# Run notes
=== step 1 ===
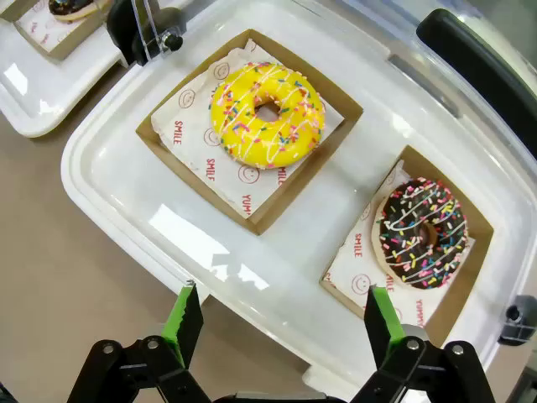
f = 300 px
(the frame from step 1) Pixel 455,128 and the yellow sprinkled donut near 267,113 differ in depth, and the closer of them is the yellow sprinkled donut near 267,113.
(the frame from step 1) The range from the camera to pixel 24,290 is 21.7 centimetres.
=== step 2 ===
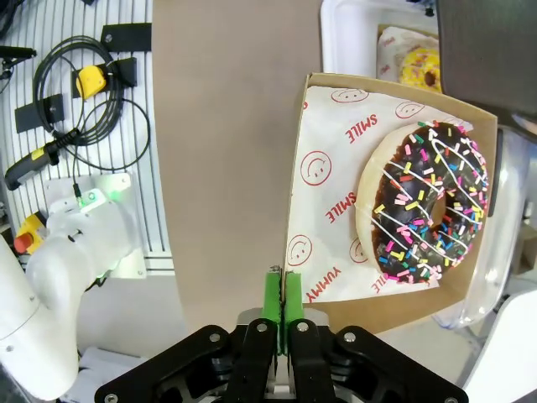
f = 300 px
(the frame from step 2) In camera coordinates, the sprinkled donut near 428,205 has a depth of 13.1 centimetres.
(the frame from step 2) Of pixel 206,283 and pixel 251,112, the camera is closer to pixel 251,112.
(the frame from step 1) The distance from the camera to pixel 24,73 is 24.3 centimetres.
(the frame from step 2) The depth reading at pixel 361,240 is 15.2 centimetres.
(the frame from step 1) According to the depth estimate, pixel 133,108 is 24.1 centimetres from the camera.
